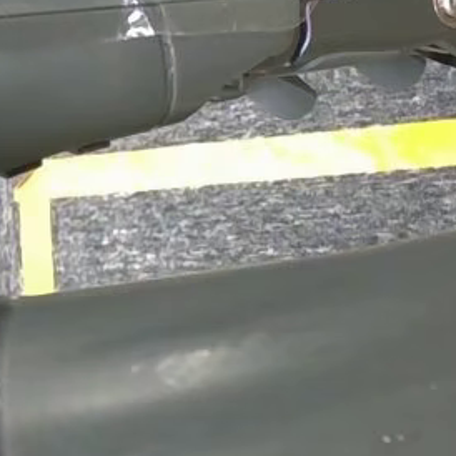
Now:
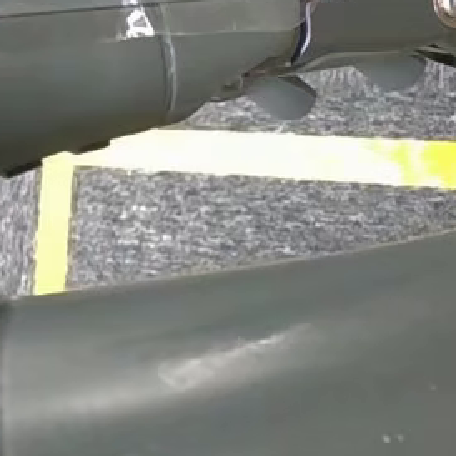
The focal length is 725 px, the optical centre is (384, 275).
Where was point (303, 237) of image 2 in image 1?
[285, 236]
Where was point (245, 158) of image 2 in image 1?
[218, 168]
